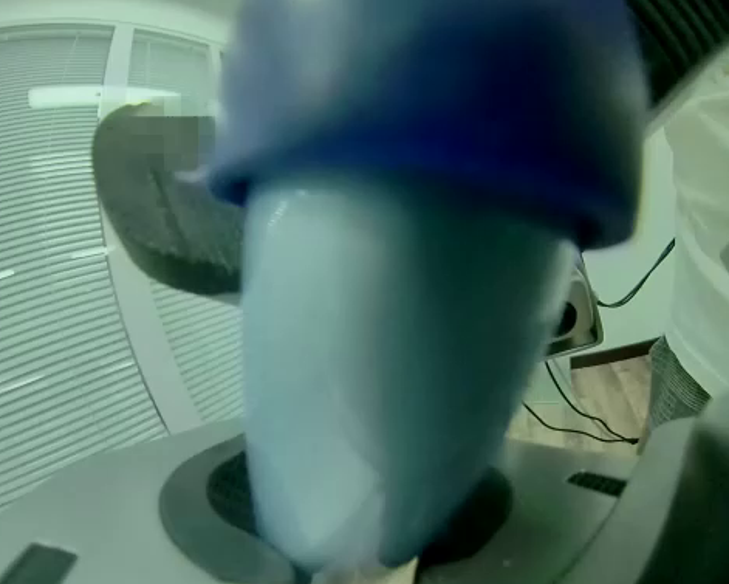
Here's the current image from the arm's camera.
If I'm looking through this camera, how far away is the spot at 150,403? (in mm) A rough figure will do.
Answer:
421 millimeters
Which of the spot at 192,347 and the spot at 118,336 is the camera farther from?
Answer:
the spot at 192,347
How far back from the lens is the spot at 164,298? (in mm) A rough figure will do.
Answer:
515 millimeters
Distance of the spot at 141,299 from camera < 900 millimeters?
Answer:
yes
